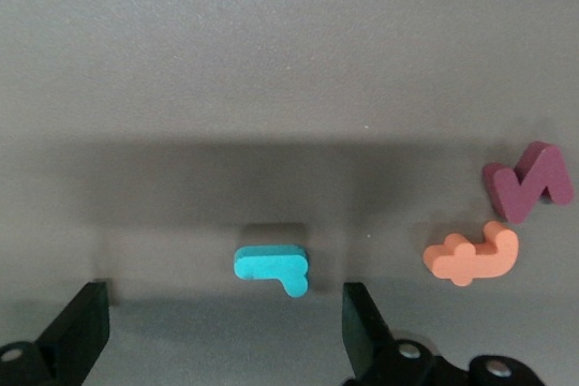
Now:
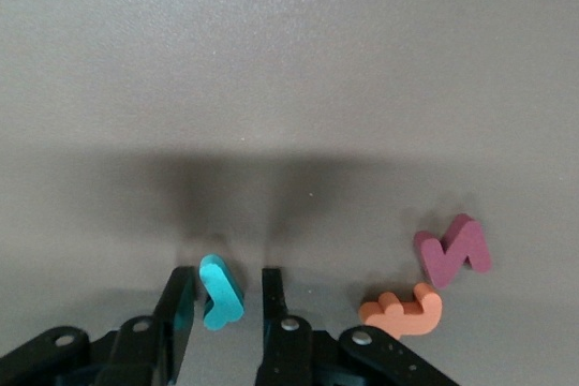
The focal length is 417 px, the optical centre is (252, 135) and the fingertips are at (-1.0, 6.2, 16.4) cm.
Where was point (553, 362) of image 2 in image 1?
out of view
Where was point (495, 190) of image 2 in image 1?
[574, 112]
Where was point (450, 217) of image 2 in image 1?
[523, 145]
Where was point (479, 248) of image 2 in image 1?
[559, 177]
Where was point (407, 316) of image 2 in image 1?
[480, 257]
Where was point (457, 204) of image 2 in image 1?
[530, 130]
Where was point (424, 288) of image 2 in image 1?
[496, 227]
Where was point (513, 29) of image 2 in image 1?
out of view
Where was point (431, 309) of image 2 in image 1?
[506, 248]
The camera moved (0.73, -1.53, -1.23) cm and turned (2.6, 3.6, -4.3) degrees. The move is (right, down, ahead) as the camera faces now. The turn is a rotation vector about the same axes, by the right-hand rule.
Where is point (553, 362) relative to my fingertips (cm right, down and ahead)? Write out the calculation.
Same point in image 1: out of view, so can't triangulate
Depth by eye ~ 17.9 cm
Right of the camera ~ 13.1 cm
Down from the camera ~ 9.9 cm
From the fingertips = (right, down, depth) - fingertips = (13.1, 9.9, 17.9) - (-1.0, 6.2, 16.4) = (14.1, 3.7, 1.5) cm
Is that point where the fingertips would close? no
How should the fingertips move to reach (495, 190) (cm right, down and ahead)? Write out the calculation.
Same point in image 1: (574, 112)
Lens distortion: small
Without the rotation = (574, 112) rotated by (-2.6, -3.6, 4.3) degrees = (534, 154)
Disparity in x = 534 - 495 = 39 px
Pixels from centre = 534 - 252 = 282 px
Depth = (focal length * move right - pixels from centre * move ahead) / disparity = (417 * 0.73 - 282 * (-1.23)) / 39 = (304.41 - (-346.86)) / 39 = 651.27 / 39 = 16.7 cm
Right of the camera ~ 9.9 cm
Down from the camera ~ 2.2 cm
From the fingertips = (right, down, depth) - fingertips = (9.9, 2.2, 16.7) - (-1.0, 6.2, 16.4) = (10.9, -4.0, 0.3) cm
Is that point where the fingertips would close? no
